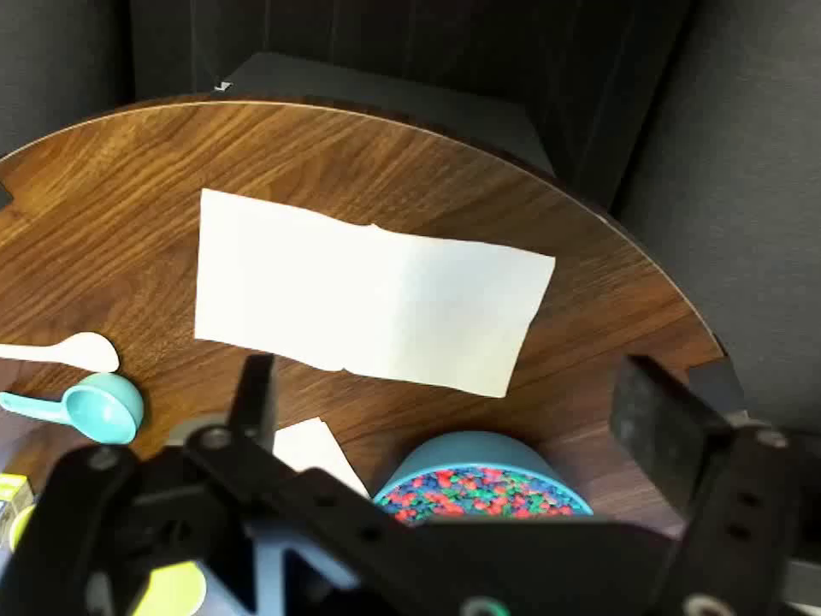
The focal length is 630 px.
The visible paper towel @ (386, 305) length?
0.231m.
